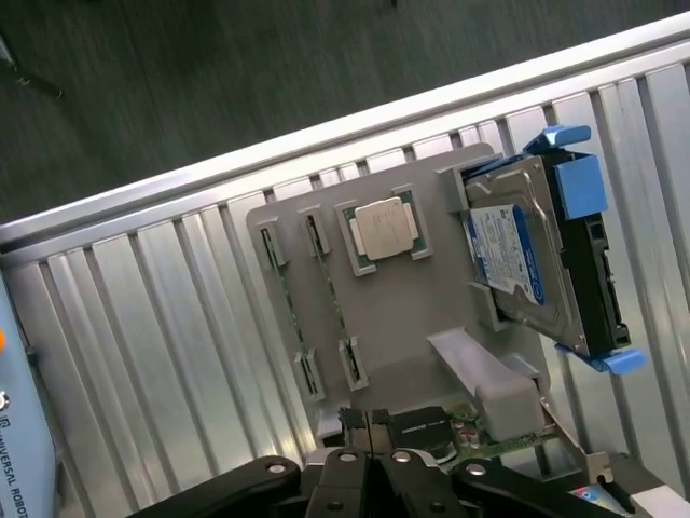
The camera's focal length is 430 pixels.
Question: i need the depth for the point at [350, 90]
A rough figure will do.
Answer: 117 cm

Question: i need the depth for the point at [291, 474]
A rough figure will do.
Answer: 10 cm

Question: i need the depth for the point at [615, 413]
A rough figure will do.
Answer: 37 cm

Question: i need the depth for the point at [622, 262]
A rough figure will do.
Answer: 36 cm

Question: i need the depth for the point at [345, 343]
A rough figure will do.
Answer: 34 cm

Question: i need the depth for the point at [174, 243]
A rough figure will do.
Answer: 35 cm

